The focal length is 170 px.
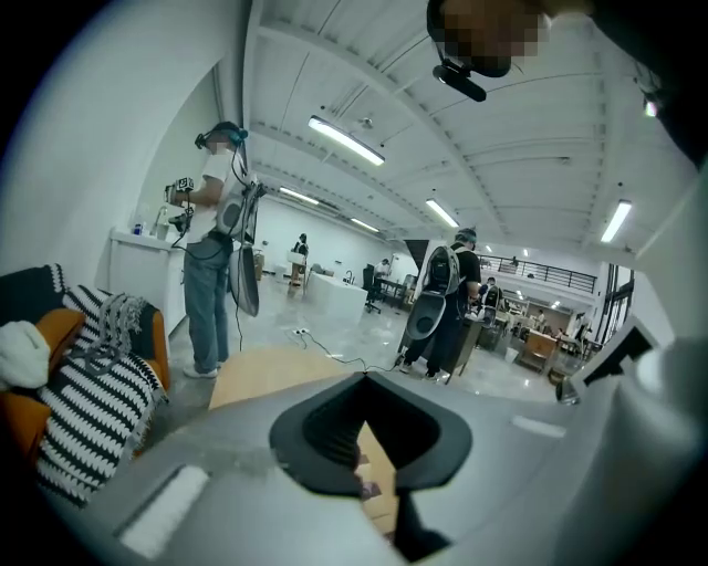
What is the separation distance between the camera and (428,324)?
137.3 cm

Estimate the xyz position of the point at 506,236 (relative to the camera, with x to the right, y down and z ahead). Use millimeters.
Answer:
(3580, -1395, 3297)

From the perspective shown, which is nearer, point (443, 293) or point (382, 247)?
point (443, 293)

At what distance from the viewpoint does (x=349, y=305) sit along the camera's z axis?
2.99 metres

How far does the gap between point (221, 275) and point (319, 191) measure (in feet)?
13.79

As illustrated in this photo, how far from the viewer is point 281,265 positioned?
182.97 inches

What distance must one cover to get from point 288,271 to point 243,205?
4446 millimetres

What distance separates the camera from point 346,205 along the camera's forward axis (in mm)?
4456

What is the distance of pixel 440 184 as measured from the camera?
2588mm

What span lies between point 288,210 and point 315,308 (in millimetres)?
3225

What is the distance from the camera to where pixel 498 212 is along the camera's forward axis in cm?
266.2

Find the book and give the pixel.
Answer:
(374, 465)

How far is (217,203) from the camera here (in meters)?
0.60

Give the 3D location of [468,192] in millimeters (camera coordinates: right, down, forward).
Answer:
(1948, -1821, 2506)

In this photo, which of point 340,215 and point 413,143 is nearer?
point 413,143

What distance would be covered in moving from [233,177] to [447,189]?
3336 mm

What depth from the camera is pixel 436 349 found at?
1540 mm

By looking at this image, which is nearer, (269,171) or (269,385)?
(269,385)
